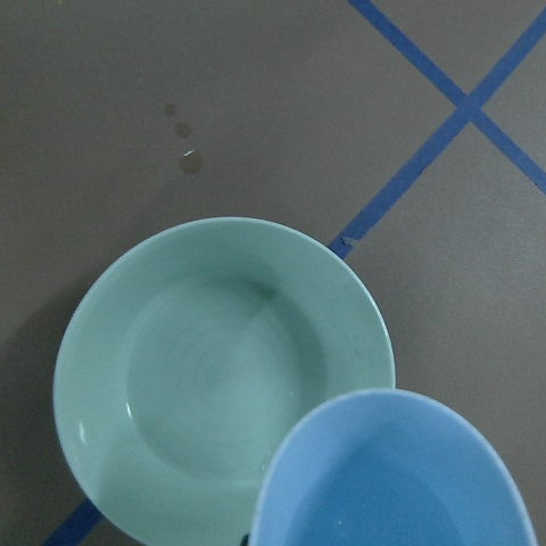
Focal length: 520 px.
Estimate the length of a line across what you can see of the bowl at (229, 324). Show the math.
Physical span ≈ 11.9 cm
Edges: (87, 494), (326, 249)
Span in the image = sqrt((326 - 87)^2 + (494 - 249)^2) = 342 px
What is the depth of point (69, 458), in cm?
17.4
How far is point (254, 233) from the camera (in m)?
0.206
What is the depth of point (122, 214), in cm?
23.5
